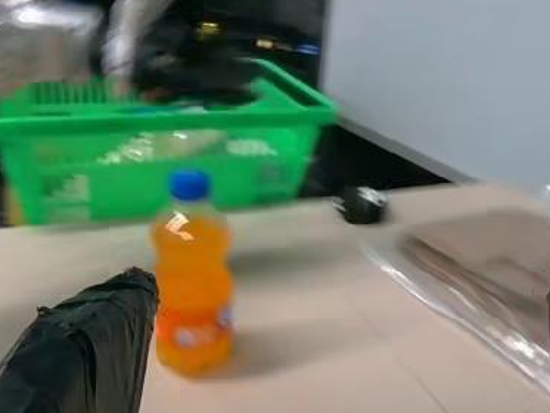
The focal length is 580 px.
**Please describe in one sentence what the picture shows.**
The slightly blurred picture shows a blue-capped plastic bottle of orange liquid on a light-coloured surface, with a filled green basket and a small black object behind it, clear plastic packaging to the right and black plastic-like material at the lower left.

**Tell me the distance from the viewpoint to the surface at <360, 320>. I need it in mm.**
489

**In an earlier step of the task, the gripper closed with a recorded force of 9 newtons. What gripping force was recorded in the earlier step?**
The recorded gripping force was 9 newtons.

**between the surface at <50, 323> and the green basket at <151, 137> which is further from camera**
green basket at <151, 137>

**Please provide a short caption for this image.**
A bottle of orange drink stands on a pale surface in front of a green basket.

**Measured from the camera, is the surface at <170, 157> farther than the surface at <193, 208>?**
yes

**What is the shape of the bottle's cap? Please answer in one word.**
Cylindrical

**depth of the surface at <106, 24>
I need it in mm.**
433

